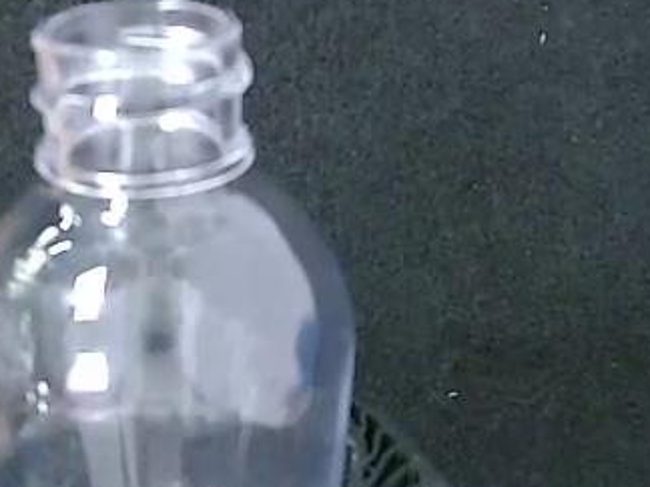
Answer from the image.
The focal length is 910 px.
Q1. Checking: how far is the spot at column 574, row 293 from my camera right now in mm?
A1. 191 millimetres

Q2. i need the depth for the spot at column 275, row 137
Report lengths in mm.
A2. 193 millimetres

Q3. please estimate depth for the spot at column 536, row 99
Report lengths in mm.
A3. 200 millimetres

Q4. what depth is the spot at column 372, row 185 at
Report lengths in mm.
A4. 193 millimetres

